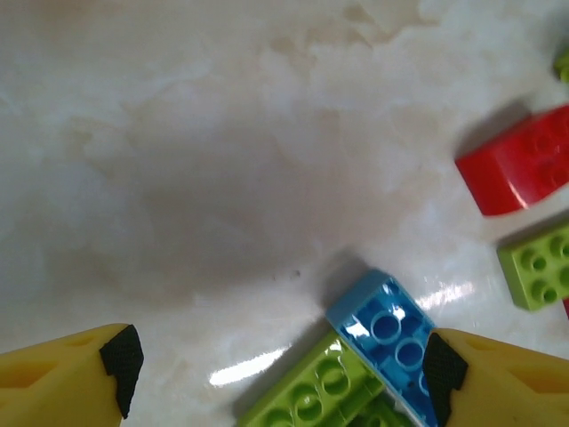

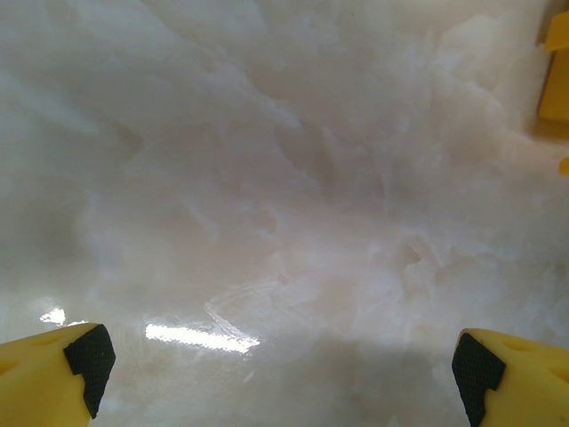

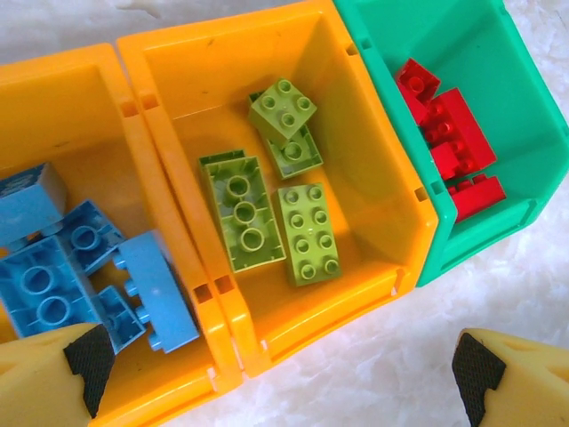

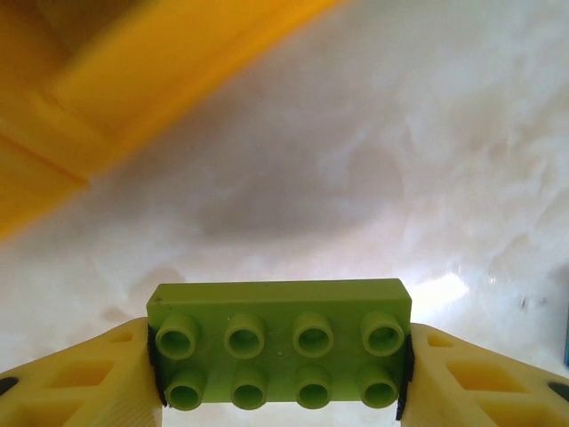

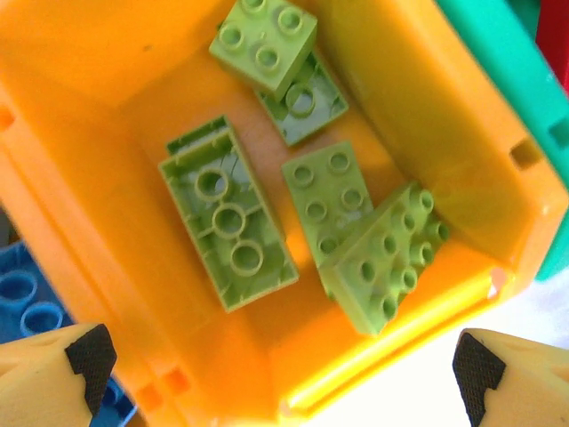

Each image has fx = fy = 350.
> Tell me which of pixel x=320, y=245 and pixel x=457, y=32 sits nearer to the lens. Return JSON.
{"value": "pixel x=457, y=32"}
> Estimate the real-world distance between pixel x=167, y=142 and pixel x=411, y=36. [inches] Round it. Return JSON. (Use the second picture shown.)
{"value_in": 4}
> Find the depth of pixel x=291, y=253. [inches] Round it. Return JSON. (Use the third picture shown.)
{"value_in": 9}
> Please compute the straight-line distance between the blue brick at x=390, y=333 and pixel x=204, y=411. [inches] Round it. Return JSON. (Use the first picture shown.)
{"value_in": 4}
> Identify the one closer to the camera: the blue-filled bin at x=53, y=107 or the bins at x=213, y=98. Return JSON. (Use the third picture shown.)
{"value": "blue-filled bin"}
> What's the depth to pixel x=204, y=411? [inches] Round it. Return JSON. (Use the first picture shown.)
{"value_in": 6}
